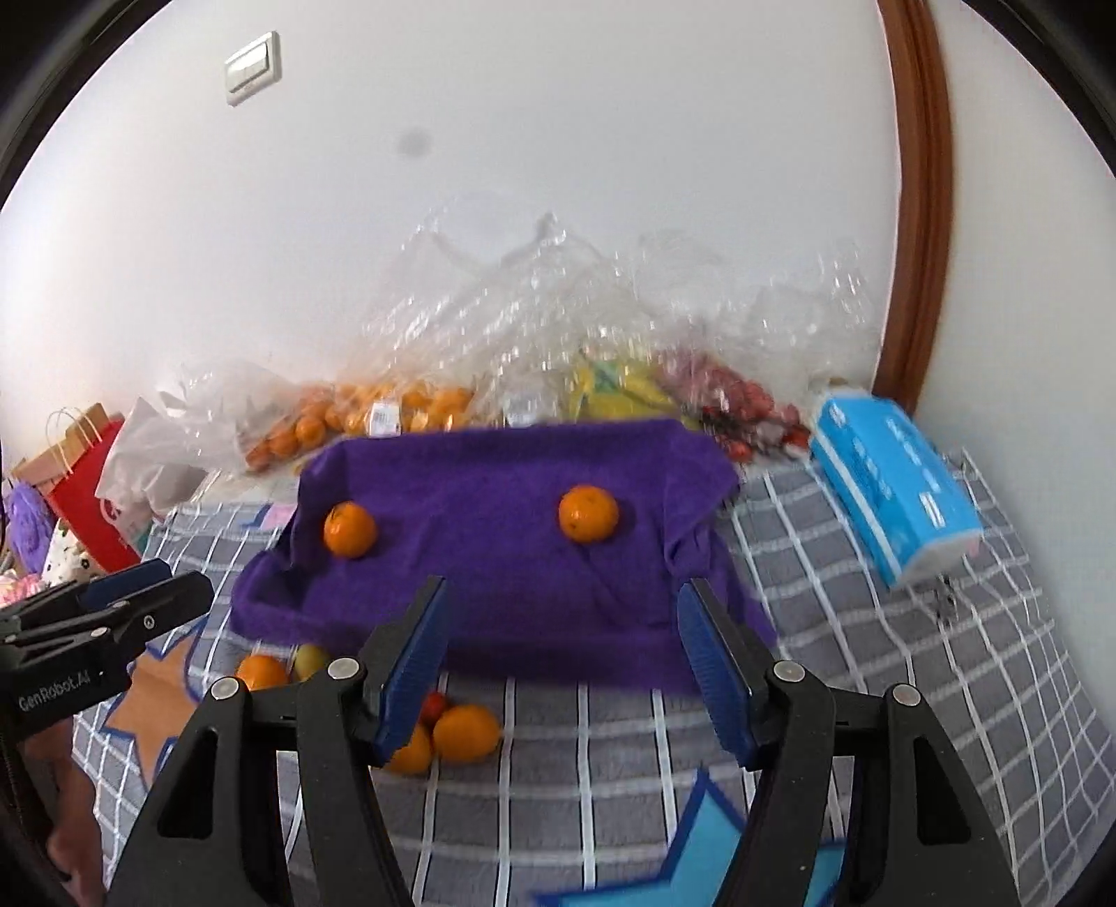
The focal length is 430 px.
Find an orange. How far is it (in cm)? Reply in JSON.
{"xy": [586, 511], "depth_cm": 29.6}
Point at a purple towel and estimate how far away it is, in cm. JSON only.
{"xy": [462, 508], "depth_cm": 35.1}
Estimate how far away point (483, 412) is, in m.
0.404
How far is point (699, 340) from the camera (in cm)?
38.0
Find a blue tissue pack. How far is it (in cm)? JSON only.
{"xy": [916, 521], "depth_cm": 21.1}
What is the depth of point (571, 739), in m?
0.204
